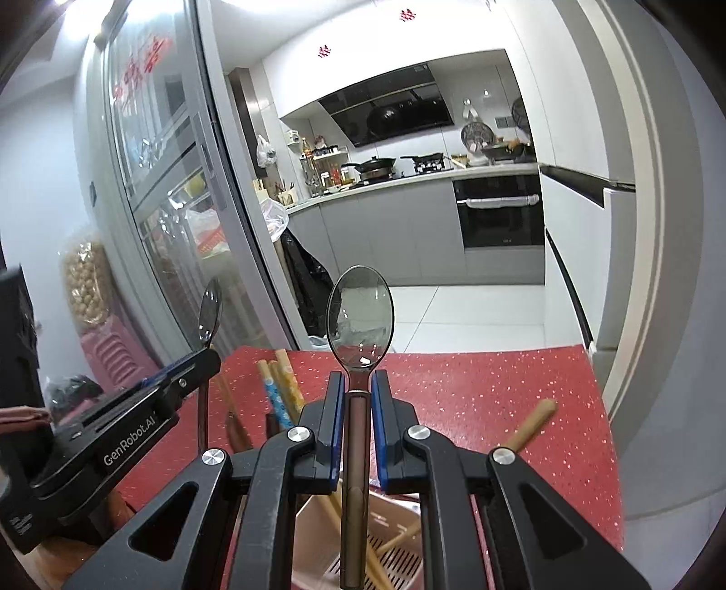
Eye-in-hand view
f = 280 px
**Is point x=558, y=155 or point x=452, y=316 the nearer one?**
Weighing point x=558, y=155 against point x=452, y=316 for camera distance, the nearer is point x=558, y=155.

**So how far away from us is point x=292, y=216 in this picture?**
The camera is separated from point x=292, y=216 by 208 centimetres.

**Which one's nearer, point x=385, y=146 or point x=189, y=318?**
Of point x=385, y=146 and point x=189, y=318, the one in front from the camera's view is point x=189, y=318.

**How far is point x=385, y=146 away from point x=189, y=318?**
The distance of point x=385, y=146 from point x=189, y=318 is about 199 centimetres.

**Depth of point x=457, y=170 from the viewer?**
The estimated depth of point x=457, y=170 from the camera is 148 centimetres.

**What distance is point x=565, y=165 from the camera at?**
From the viewpoint of this photo, point x=565, y=165 is 45 centimetres away.

